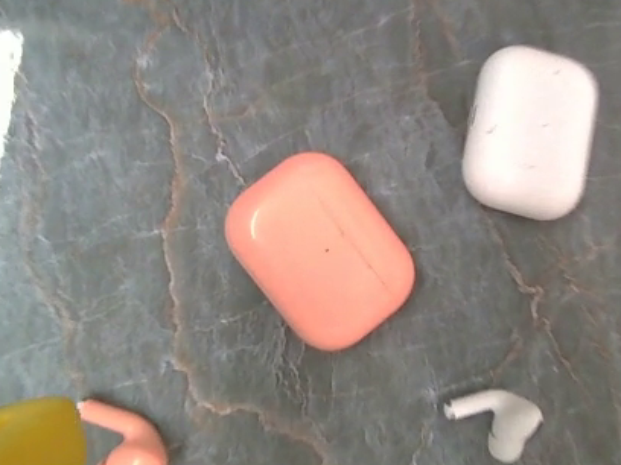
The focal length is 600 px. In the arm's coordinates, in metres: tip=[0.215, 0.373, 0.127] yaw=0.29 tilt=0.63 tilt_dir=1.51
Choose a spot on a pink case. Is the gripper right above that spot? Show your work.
Pink case: pixel (320, 249)
Going straight down, the gripper lands at: (295, 349)
Error right in the picture ≈ 0.004 m
Error up in the picture ≈ 0.032 m
Picture right, in the arm's axes = (cos(yaw), sin(yaw)) = (cos(0.29), sin(0.29)) = (0.958, 0.286)
Picture up, in the arm's axes = (-sin(yaw), cos(yaw)) = (-0.286, 0.958)
Move = error right × picture right + error up × picture up = 0.004 × (0.958, 0.286) + 0.032 × (-0.286, 0.958) = (-0.005, 0.032) m
New position = tip + move = (0.215, 0.373) + (-0.005, 0.032) = (0.210, 0.405) m
Length of the move = √((-0.005)² + 0.032²) = 0.032 m
Lined up (within 0.02 m)? 0.032 ≥ 0.02, so no
